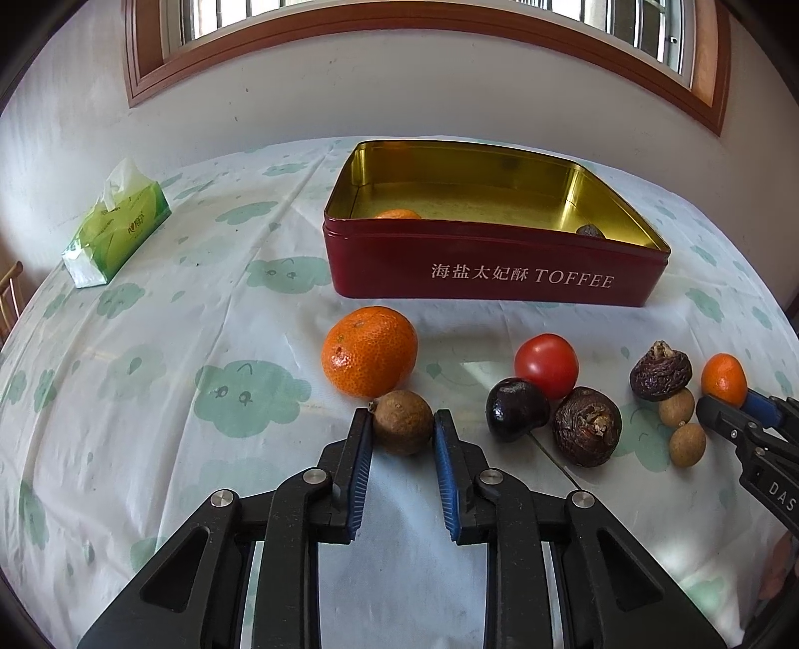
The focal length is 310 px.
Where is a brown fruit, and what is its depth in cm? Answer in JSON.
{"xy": [403, 415], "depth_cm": 10.9}
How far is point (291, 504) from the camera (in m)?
0.062
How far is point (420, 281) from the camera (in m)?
0.170
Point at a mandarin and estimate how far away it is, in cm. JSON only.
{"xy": [370, 350], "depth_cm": 11.9}
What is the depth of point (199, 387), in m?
0.138
